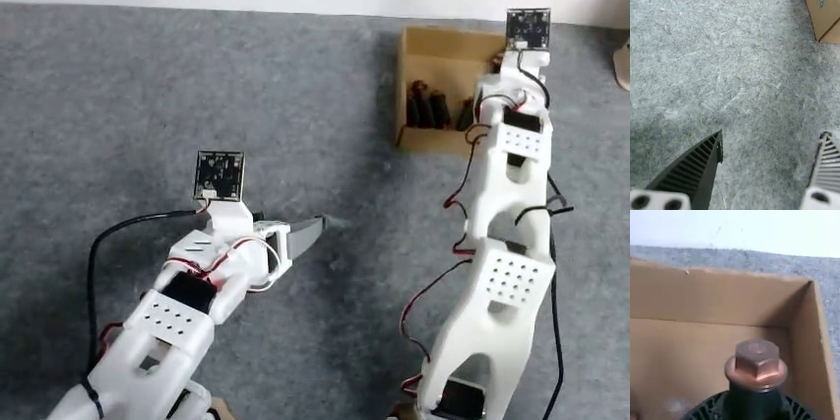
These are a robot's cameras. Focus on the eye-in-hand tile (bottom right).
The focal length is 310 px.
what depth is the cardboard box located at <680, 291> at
It's roughly 7.7 inches from the lens.
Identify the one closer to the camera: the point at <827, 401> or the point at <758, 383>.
I'd say the point at <758, 383>.
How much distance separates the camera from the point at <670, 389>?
Looks like 7.5 inches.
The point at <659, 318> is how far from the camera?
Looks like 8.5 inches.
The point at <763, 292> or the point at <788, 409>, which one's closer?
I'd say the point at <788, 409>.
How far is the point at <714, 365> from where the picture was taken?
Looks like 7.9 inches.
